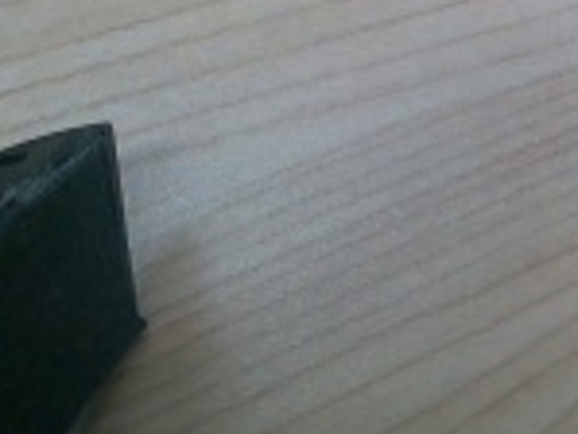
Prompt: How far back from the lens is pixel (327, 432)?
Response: Roughly 9.6 cm.

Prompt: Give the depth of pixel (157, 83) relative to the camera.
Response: Approximately 11.4 cm.

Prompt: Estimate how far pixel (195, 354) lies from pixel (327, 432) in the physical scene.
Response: My estimate is 1.8 cm.

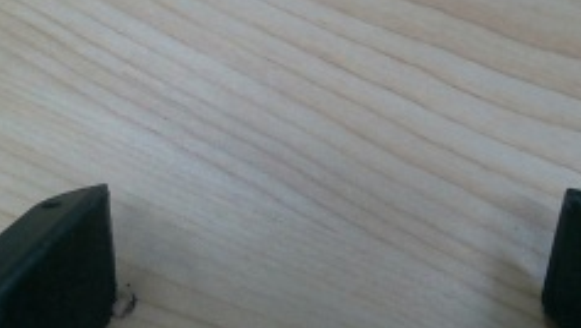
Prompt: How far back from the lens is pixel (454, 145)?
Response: Roughly 12.0 cm.

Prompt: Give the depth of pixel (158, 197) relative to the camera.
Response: Approximately 11.2 cm.

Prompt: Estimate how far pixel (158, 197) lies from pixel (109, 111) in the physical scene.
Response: My estimate is 2.6 cm.

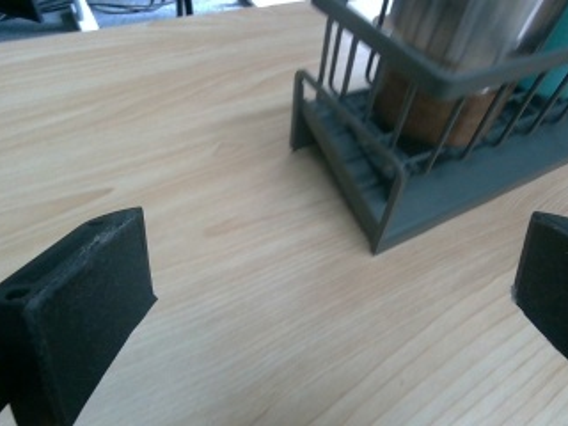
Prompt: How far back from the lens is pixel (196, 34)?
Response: Roughly 35.1 cm.

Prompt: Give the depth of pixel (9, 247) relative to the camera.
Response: Approximately 19.5 cm.

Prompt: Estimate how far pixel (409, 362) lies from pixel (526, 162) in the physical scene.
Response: My estimate is 16.0 cm.

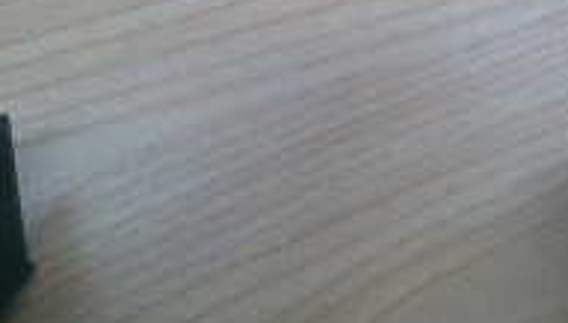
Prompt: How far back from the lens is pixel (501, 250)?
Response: Roughly 10.1 cm.

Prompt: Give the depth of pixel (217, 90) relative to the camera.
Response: Approximately 10.8 cm.

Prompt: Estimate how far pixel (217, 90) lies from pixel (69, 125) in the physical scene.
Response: My estimate is 2.5 cm.

